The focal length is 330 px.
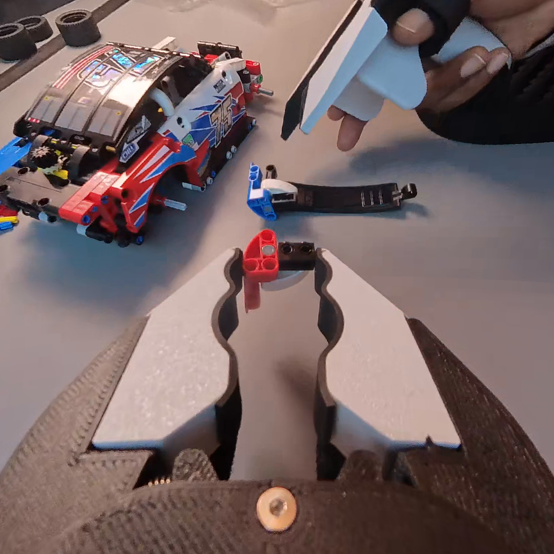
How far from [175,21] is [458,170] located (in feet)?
1.327

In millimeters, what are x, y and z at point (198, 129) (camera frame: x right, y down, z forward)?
(-56, -105, 240)

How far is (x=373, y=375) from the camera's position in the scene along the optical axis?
0.076 meters

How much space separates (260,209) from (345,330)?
0.505ft

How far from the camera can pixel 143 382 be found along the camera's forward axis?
0.074 meters

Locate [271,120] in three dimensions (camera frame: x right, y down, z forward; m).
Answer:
(-0.005, -0.140, 0.301)

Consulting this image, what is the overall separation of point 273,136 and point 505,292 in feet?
0.692

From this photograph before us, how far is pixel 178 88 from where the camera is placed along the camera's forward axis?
24.4cm

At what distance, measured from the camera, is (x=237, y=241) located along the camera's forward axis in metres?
0.226

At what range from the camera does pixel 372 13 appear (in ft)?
0.557

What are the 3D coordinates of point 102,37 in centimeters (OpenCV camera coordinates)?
(-21.5, -29.6, 41.7)

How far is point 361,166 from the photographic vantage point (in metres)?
0.260

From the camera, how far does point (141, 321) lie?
0.305ft

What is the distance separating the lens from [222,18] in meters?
0.427

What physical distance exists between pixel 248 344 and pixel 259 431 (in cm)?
4.6

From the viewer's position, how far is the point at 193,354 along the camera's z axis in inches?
3.23
